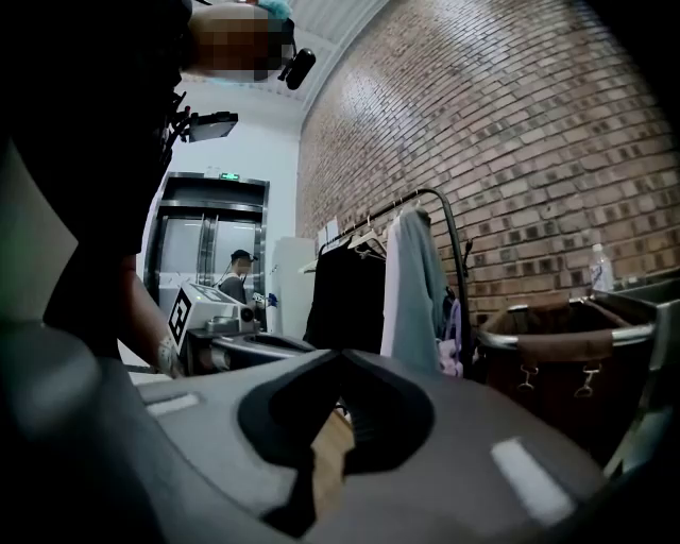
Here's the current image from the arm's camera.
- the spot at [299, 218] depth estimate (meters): 2.635
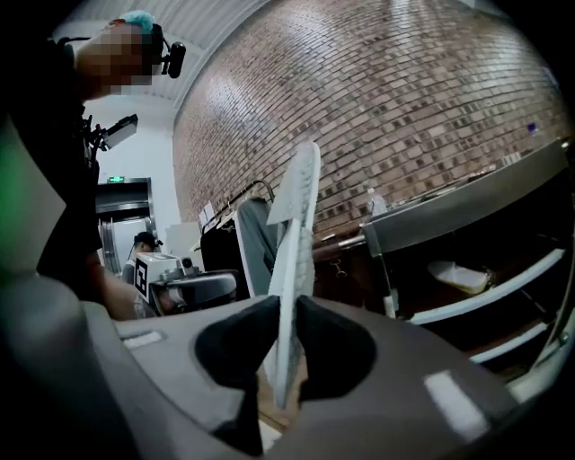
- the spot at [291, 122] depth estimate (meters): 0.838
